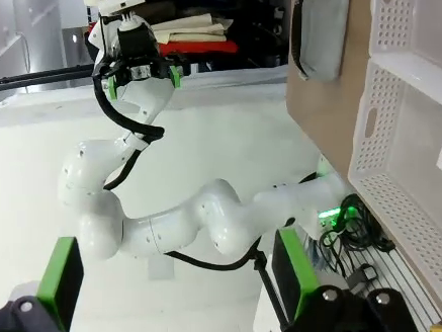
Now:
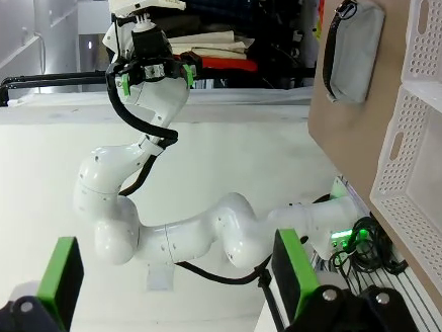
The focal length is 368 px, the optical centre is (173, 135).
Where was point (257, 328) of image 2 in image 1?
[258, 311]
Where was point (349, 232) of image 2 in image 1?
[337, 210]
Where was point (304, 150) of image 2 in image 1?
[292, 127]
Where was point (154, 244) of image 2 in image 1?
[139, 236]
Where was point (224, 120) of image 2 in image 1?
[207, 104]
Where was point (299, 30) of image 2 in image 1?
[280, 7]
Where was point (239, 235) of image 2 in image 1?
[223, 222]
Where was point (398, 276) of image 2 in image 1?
[389, 253]
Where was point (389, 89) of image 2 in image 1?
[362, 63]
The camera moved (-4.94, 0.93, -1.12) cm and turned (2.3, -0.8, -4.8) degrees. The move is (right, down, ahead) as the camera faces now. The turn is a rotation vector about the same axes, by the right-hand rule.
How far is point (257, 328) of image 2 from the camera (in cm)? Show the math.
Same point in image 1: (258, 311)
Lens distortion: too large to triangulate
Depth by eye ≈ 142.8 cm
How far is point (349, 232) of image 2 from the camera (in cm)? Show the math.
Same point in image 1: (337, 210)
Lens distortion: too large to triangulate
Depth by eye ≈ 89.9 cm
